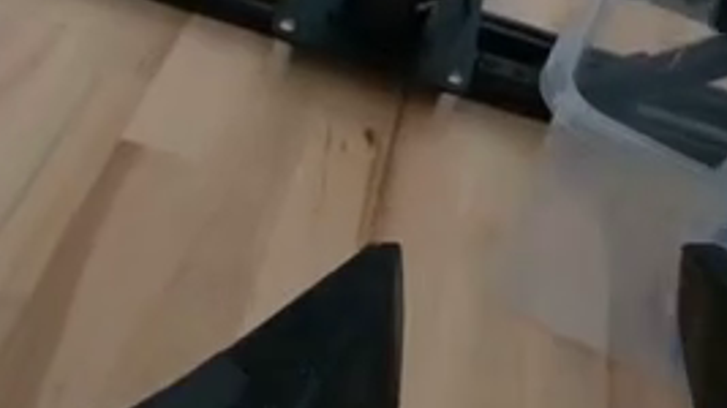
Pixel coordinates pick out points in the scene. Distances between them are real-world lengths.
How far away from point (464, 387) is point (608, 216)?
0.109 m

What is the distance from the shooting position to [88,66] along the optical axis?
0.510 m

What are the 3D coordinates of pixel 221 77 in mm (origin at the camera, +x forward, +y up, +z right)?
(530, 75, -82)

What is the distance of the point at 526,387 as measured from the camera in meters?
0.438

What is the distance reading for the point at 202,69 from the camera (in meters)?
0.532

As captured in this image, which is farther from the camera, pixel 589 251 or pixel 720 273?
pixel 589 251

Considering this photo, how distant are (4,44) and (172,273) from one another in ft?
0.576

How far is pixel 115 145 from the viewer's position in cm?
47.9

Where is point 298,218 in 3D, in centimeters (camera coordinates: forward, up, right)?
(47.4, -0.7, -3.3)

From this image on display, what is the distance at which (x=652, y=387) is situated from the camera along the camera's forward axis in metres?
0.454

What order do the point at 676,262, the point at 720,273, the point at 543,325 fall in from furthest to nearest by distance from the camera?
1. the point at 543,325
2. the point at 676,262
3. the point at 720,273

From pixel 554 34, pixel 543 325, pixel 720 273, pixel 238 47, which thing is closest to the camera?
pixel 720 273

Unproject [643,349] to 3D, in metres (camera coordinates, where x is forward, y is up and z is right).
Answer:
(0.454, -0.077, 0.147)

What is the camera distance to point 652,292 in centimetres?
42.7

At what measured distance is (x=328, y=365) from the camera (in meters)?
0.074

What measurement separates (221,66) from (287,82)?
0.039 metres

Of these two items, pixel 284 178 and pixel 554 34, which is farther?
pixel 554 34

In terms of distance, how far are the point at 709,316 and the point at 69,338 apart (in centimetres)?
35.6

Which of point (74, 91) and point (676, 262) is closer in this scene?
point (676, 262)

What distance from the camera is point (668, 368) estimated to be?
1.509 ft

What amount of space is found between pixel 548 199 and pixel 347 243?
114 millimetres

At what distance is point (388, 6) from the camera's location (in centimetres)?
52.9

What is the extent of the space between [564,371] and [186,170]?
0.223 meters
